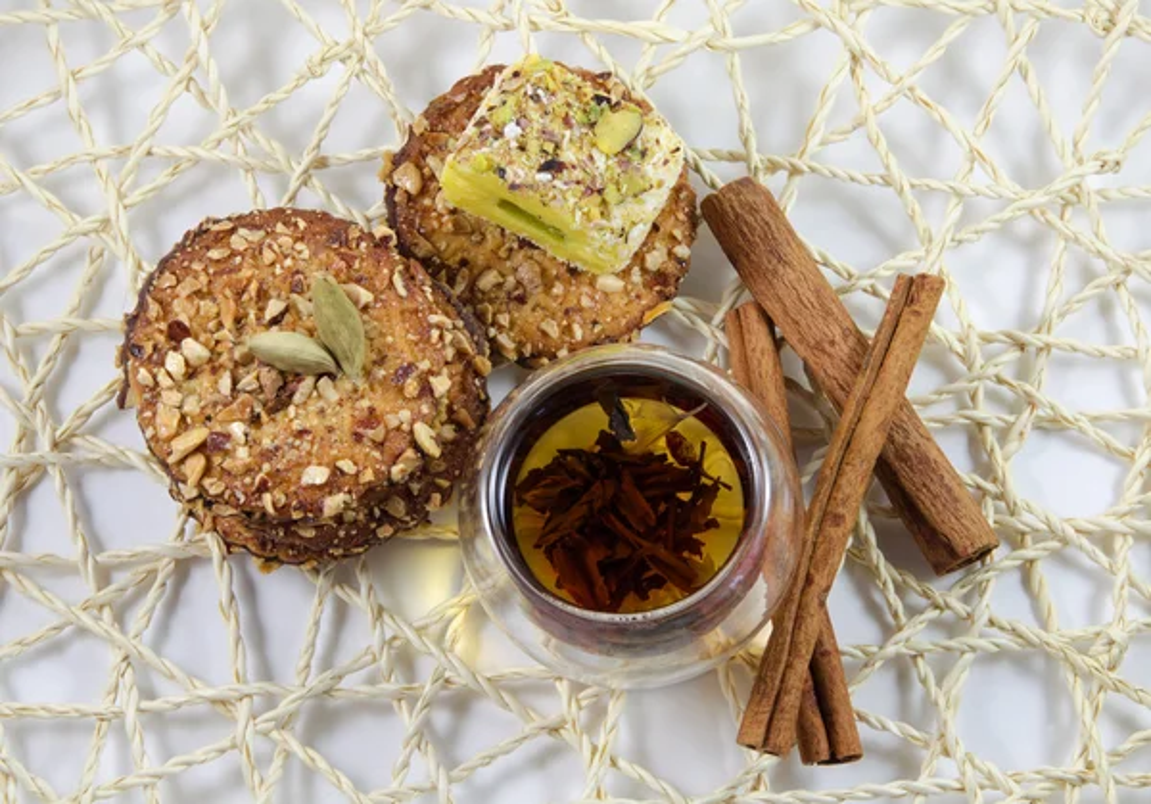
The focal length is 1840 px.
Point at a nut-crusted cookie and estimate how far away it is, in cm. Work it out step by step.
Pixel: (292, 413)
Opposite edges: (142, 298), (461, 463)
Apparent size = √((461 − 142)² + (463 − 298)²) = 359 px
Physical size ≈ 6.1 cm
Depth = focal length × physical size / apparent size = 1840 × 6.1 / 359 = 31.3 cm
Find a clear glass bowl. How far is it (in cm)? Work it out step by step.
Pixel: (664, 626)
Opposite edges: (476, 453), (779, 599)
Apparent size = √((779 − 476)² + (599 − 453)²) = 336 px
Physical size ≈ 5.6 cm
Depth = focal length × physical size / apparent size = 1840 × 5.6 / 336 = 30.7 cm
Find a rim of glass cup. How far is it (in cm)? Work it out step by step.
Pixel: (664, 371)
Opposite edges: (476, 478), (783, 455)
Apparent size = √((783 − 476)² + (478 − 455)²) = 308 px
Physical size ≈ 5.1 cm
Depth = focal length × physical size / apparent size = 1840 × 5.1 / 308 = 30.5 cm
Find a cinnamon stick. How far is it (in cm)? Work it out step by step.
Pixel: (839, 511)
Opposite edges: (758, 749), (919, 277)
Apparent size = √((919 − 758)² + (749 − 277)²) = 499 px
Physical size ≈ 8.8 cm
Depth = focal length × physical size / apparent size = 1840 × 8.8 / 499 = 32.4 cm
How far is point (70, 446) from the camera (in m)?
0.347
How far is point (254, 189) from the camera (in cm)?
34.9
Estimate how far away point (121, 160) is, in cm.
35.3
